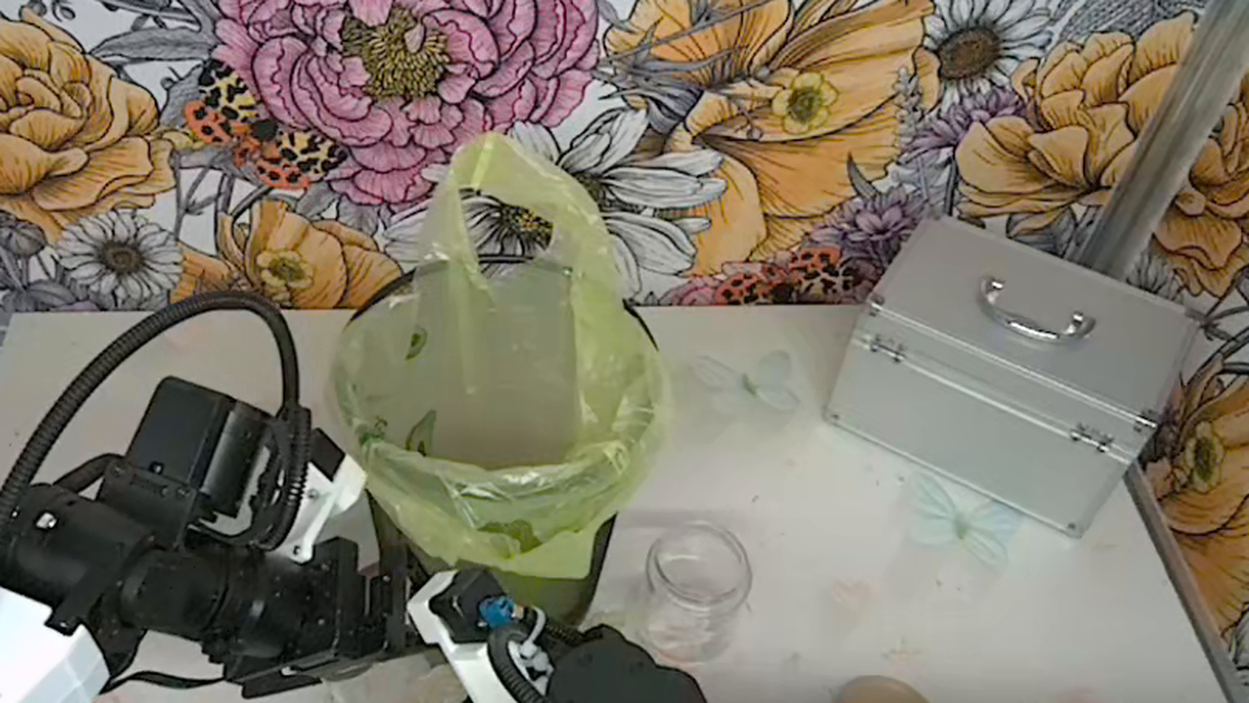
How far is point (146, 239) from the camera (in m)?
1.204
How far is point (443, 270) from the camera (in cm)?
89.4
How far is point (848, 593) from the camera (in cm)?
102.4
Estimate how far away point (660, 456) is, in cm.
79.9
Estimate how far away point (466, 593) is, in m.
0.615
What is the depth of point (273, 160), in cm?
112.7
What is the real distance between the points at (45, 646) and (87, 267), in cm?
82.1
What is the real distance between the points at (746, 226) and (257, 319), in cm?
70.0
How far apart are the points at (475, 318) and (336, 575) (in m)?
0.342
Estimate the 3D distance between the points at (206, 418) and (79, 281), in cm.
74.5
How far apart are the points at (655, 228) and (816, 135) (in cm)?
17.9
